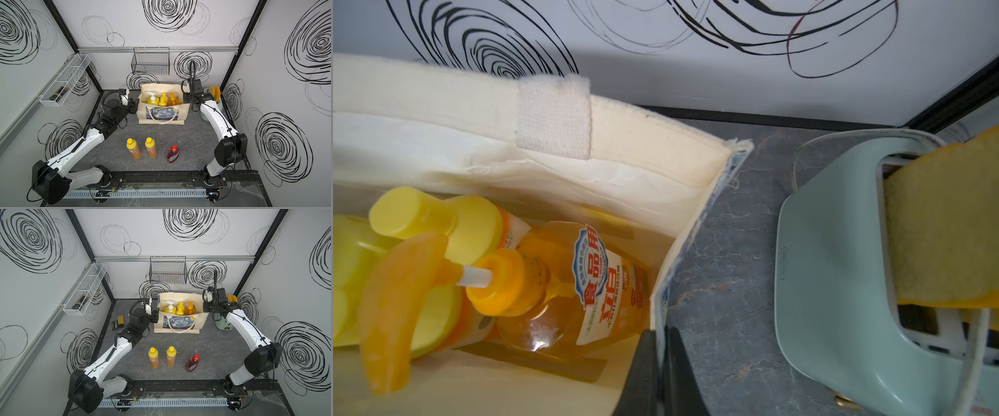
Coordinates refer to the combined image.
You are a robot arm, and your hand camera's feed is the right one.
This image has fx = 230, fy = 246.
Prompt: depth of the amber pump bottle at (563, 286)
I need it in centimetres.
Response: 13.1

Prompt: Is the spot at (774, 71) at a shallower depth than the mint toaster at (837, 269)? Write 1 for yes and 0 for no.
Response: 0

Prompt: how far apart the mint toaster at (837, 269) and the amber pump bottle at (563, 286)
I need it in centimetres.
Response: 22.8

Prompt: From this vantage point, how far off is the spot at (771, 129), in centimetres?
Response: 41.6

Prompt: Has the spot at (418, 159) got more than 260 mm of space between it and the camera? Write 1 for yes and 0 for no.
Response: 0

